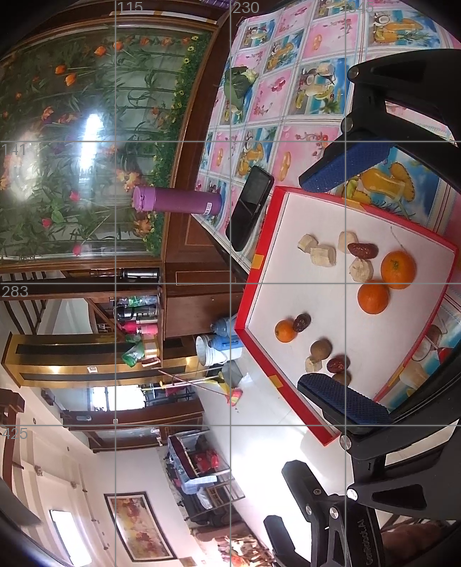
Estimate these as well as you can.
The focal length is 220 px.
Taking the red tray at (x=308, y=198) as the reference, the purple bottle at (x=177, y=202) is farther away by 213 mm.
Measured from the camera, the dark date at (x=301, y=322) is 263 mm away.
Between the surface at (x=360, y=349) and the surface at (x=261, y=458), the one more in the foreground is the surface at (x=360, y=349).
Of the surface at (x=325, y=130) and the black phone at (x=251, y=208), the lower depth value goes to the surface at (x=325, y=130).
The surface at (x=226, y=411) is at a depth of 2381 mm.
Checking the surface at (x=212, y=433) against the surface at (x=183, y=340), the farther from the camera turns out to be the surface at (x=212, y=433).
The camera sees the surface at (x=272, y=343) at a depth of 334 mm.
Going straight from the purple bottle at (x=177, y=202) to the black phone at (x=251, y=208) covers 205 mm.
